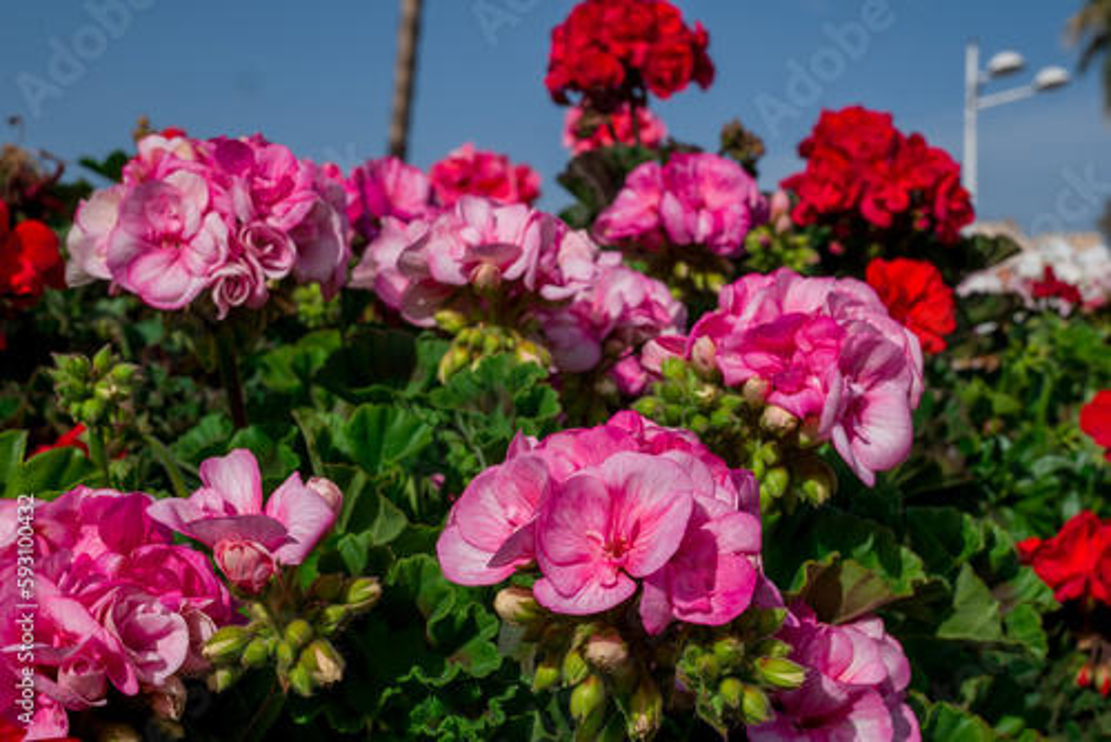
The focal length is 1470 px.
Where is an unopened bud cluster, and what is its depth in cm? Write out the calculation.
Pixel: (743, 429)
Edges: (661, 367), (832, 494)
Size in the image = √((832 − 661)² + (494 − 367)²) = 213 px
Physical size ≈ 6.3 cm
Distance from the camera = focal length × physical size / size in the image = 1470 × 6.3 / 213 = 43.5 cm
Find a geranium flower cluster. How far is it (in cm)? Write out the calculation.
Pixel: (614, 525)
Edges: (452, 512), (758, 536)
Size in the image = √((758 − 452)² + (536 − 512)²) = 307 px
Physical size ≈ 7.6 cm
Distance from the camera = focal length × physical size / size in the image = 1470 × 7.6 / 307 = 36.4 cm
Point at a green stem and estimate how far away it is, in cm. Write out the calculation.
Pixel: (232, 376)
Edges: (223, 325), (241, 429)
Size in the image = √((241 − 223)² + (429 − 325)²) = 106 px
Physical size ≈ 4.0 cm
Distance from the camera = focal length × physical size / size in the image = 1470 × 4.0 / 106 = 55.5 cm
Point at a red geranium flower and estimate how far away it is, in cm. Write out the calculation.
Pixel: (916, 298)
Edges: (878, 258), (947, 334)
Size in the image = √((947 − 878)² + (334 − 258)²) = 103 px
Physical size ≈ 4.6 cm
Distance from the camera = focal length × physical size / size in the image = 1470 × 4.6 / 103 = 65.7 cm
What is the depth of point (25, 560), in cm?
36.2
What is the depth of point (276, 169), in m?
0.51
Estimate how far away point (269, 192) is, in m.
0.51
